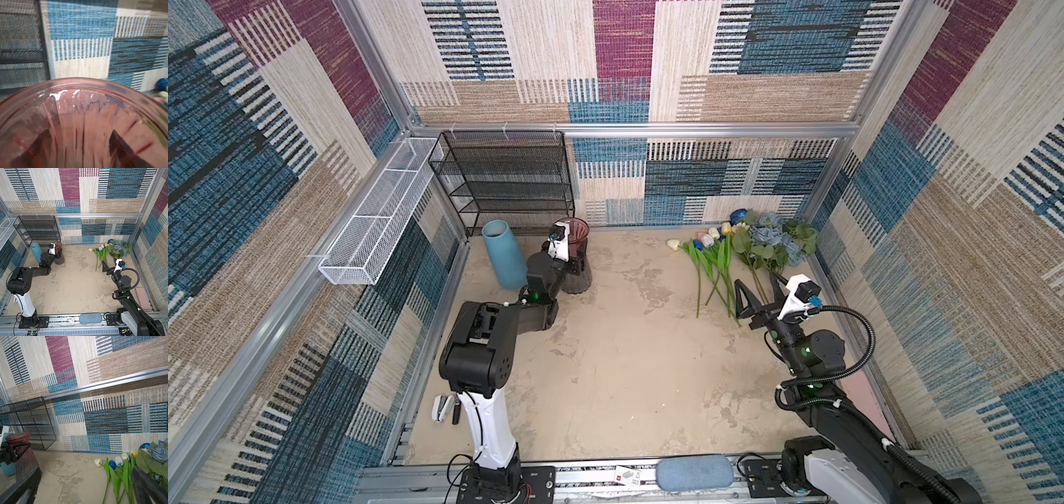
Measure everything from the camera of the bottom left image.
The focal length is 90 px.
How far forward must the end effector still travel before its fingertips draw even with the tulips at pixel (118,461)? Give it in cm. Close to 23.9 centimeters.
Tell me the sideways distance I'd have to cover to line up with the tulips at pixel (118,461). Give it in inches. 6.0 inches to the right.
